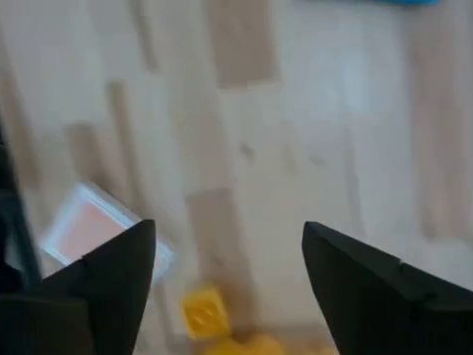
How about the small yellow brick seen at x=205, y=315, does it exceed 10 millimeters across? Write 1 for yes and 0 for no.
1
